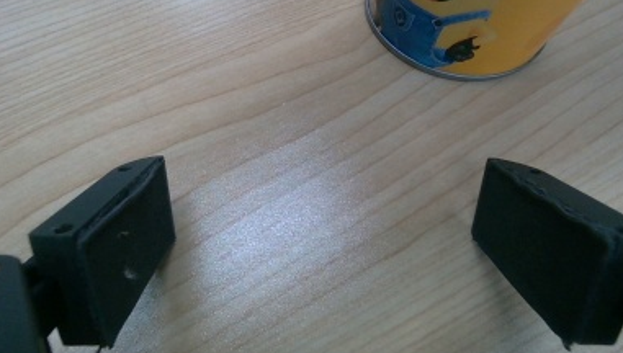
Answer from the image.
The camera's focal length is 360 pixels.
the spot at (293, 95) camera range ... 120 millimetres
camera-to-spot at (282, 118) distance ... 116 millimetres
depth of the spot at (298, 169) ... 108 millimetres
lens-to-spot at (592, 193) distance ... 109 millimetres
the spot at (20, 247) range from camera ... 95 millimetres
